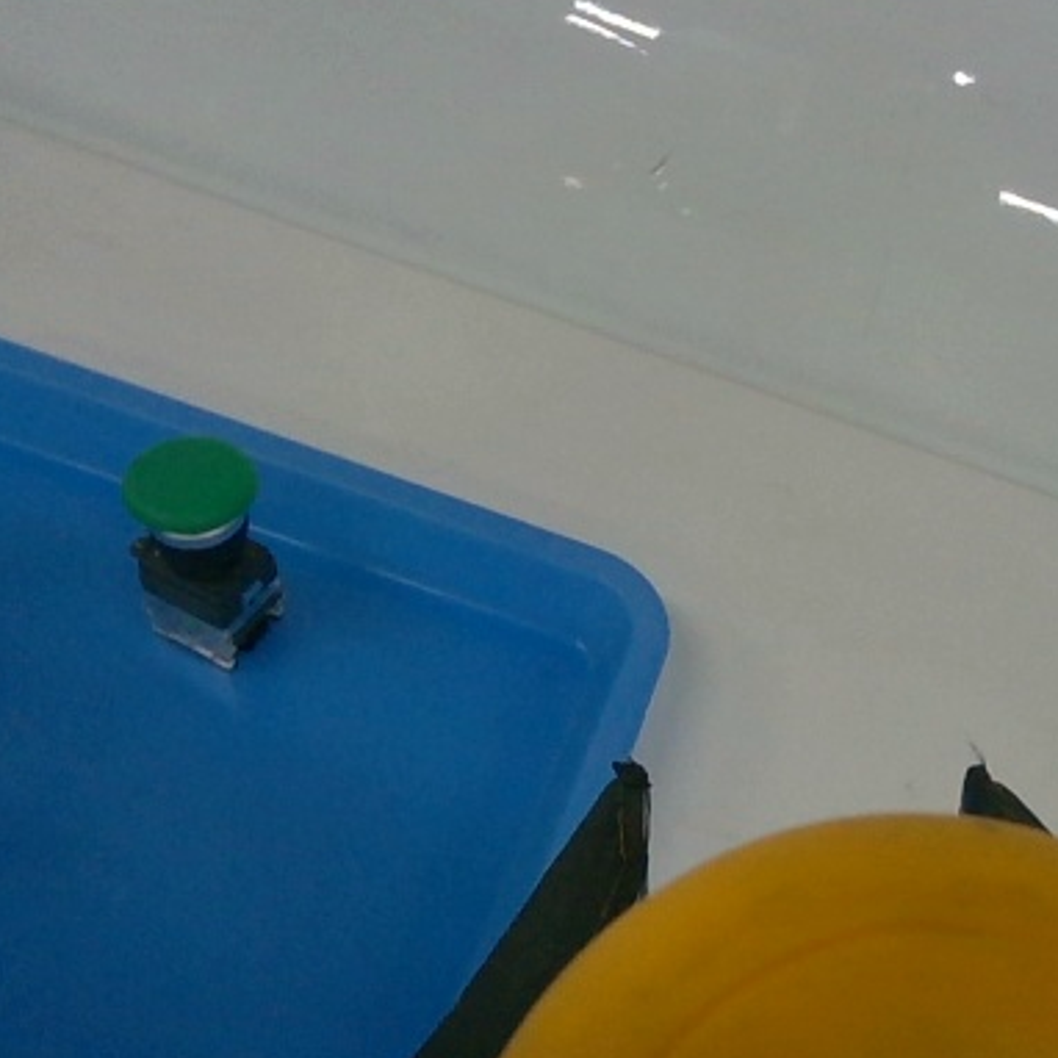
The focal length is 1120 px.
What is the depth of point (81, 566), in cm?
38.5
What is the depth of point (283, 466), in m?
0.396
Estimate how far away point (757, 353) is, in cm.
54.7
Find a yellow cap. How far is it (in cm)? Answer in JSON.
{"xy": [871, 1009], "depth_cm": 6.6}
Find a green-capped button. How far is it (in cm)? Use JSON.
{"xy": [186, 486], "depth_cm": 32.4}
